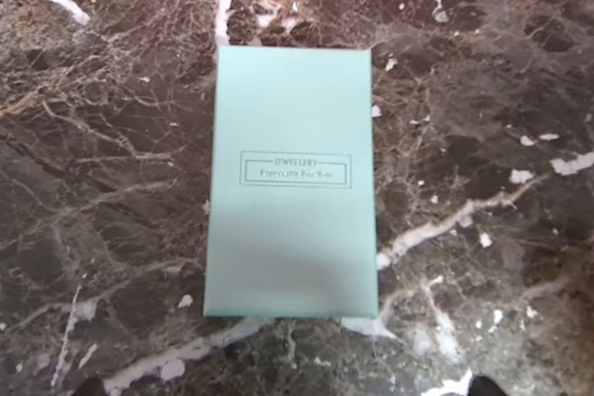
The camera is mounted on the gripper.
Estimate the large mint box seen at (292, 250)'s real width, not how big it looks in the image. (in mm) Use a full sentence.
Edge to edge, the large mint box seen at (292, 250) spans 50 millimetres.

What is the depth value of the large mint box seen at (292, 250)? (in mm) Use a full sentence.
The z-distance from the camera to the large mint box seen at (292, 250) is 134 millimetres.

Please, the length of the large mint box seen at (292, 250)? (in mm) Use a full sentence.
The physical length of the large mint box seen at (292, 250) comes to roughly 79 millimetres.

